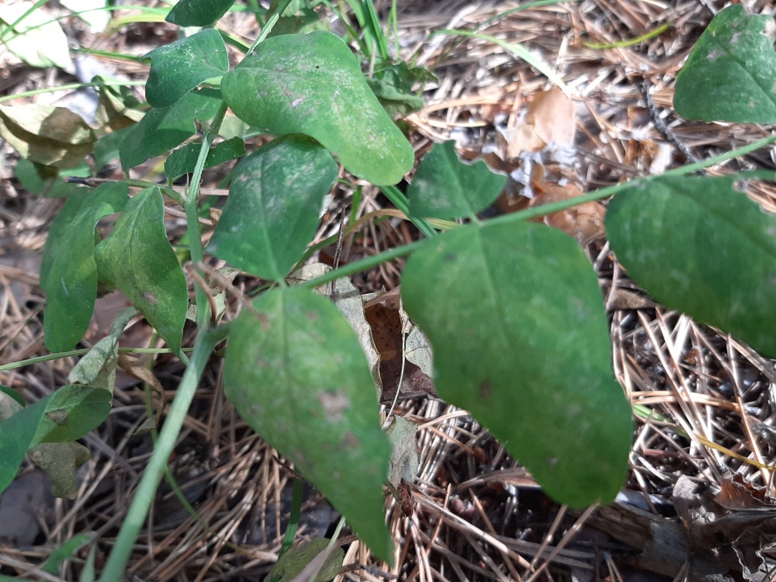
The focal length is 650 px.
How far back from the lens is the dry stick located at (664,125)? The camera sees the dry stick located at (664,125) at a depth of 305 mm.
If you measured the green leaf located at (527,350) with a tape, what would you get along its longest side? Physically, the green leaf located at (527,350) is about 69 mm in length.
Say the depth of the green stem located at (364,264). The camera is separated from the green stem located at (364,264) by 159 mm.
For a 30 mm opening, is the green leaf located at (527,350) narrow enough? No
Depth-wise, the plant stem located at (194,216) or the dry brown leaf located at (571,216): which comes first? When the plant stem located at (194,216) and the dry brown leaf located at (571,216) are compared by distance to the camera, the closer is the plant stem.
Grasp planning: width of the plant stem located at (194,216)? Width-wise, the plant stem located at (194,216) comes in at 4 mm.
